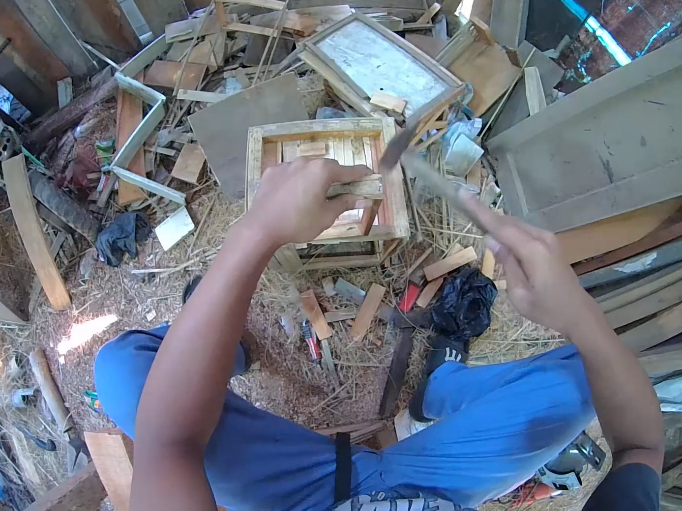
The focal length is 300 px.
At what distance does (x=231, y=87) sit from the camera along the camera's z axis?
0.884 meters

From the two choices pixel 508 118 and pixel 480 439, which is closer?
pixel 480 439

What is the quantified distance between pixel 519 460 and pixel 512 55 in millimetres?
950

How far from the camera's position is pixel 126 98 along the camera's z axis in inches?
30.42

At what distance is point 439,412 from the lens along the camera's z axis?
0.596 m

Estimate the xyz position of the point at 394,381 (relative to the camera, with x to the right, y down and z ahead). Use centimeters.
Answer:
(13.4, 32.0, 71.8)

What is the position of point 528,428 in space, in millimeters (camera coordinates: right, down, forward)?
(281, 257, 337)

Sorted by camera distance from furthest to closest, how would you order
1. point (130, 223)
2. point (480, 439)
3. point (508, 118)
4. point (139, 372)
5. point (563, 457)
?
1. point (508, 118)
2. point (130, 223)
3. point (563, 457)
4. point (480, 439)
5. point (139, 372)

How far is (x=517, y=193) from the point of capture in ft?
2.571

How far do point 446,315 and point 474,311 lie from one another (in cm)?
12.7

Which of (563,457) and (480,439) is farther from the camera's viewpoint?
(563,457)

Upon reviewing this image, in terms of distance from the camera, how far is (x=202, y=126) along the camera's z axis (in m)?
0.678

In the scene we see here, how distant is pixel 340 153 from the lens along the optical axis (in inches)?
22.87

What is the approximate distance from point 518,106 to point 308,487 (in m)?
1.179

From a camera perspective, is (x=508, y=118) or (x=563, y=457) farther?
(x=508, y=118)

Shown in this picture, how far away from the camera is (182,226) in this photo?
803mm

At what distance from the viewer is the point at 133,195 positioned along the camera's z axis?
0.779m

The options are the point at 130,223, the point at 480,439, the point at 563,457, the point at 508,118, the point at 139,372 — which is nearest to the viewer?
the point at 139,372

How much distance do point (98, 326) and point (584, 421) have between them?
1.228 metres

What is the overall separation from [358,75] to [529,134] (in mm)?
521

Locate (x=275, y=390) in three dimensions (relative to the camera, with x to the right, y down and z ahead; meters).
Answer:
(-0.176, 0.353, 0.729)

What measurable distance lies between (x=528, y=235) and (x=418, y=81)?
548mm

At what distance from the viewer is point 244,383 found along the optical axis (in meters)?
0.721
